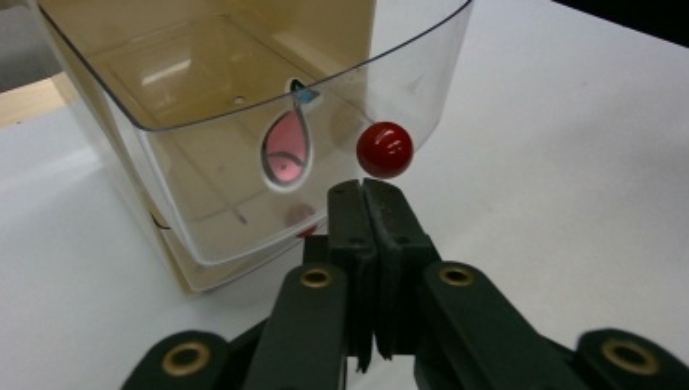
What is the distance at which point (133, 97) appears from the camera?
278 millimetres

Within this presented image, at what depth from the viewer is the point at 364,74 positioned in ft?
0.349

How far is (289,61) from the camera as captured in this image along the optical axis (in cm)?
23.9

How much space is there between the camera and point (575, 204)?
0.294m

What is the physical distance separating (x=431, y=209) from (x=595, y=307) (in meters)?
0.111

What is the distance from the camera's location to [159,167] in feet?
0.307

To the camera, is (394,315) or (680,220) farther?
(680,220)

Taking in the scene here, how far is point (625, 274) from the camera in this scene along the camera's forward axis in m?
0.256

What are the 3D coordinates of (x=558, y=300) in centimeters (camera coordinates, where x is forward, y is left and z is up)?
(24.2, -12.6, -6.2)

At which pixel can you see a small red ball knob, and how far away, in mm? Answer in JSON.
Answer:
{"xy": [385, 150], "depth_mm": 117}

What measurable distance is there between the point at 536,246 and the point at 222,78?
265 millimetres

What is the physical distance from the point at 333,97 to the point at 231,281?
0.550 ft

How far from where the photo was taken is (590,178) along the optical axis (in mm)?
312

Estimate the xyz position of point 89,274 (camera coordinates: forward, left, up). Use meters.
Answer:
(0.237, 0.155, -0.048)

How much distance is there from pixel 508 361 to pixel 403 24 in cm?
15.7

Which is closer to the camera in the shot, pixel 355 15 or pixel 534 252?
pixel 355 15

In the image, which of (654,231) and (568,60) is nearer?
(654,231)

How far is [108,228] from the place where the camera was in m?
0.260
